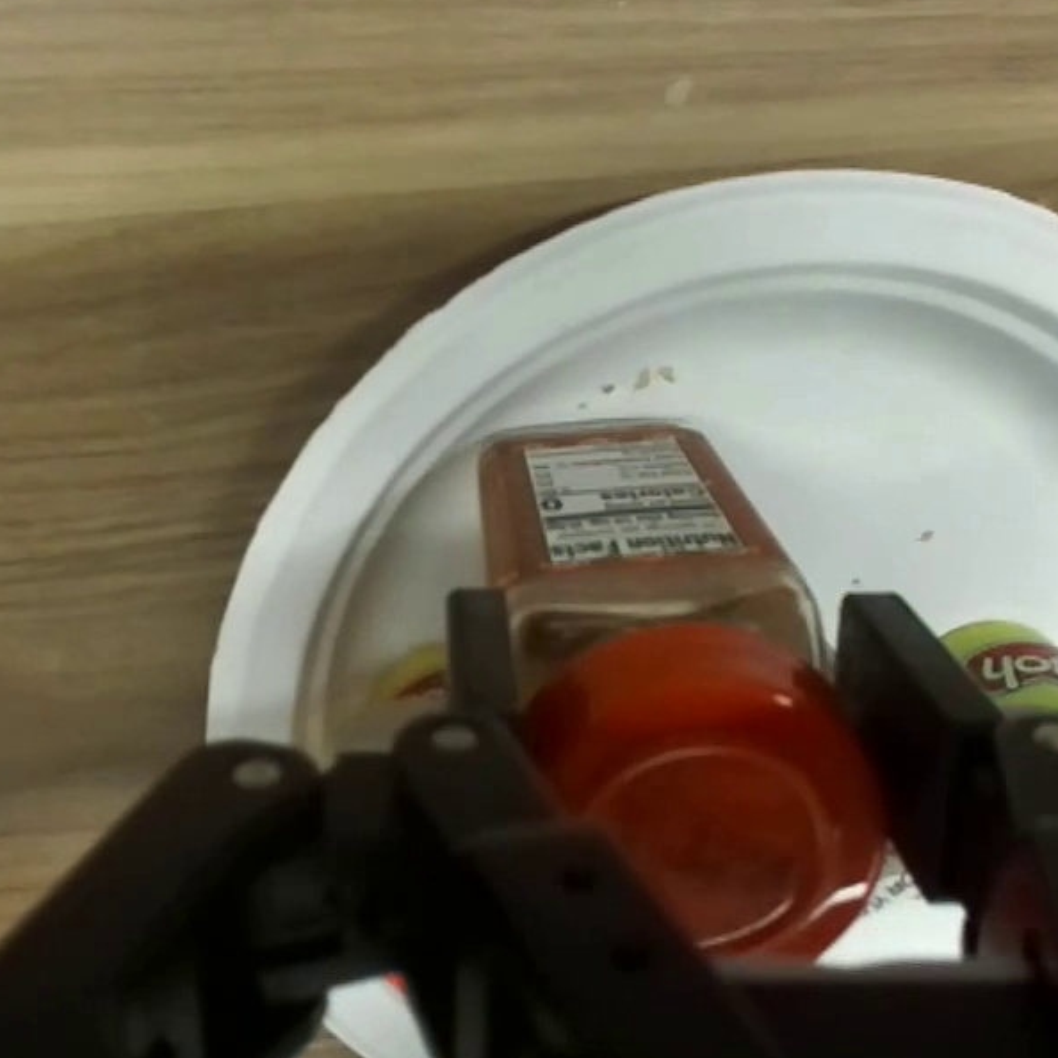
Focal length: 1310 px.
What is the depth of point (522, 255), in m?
0.219
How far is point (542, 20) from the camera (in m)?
0.218
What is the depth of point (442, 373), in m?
0.221
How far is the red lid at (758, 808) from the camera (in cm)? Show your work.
Real span ≈ 4.2 cm
Opposite edges: (599, 644), (858, 911)
Apparent span = √((858 - 599)² + (911 - 644)²) = 372 px
Depth = focal length × real span / apparent span = 1310 × 4.2 / 372 = 14.8 cm
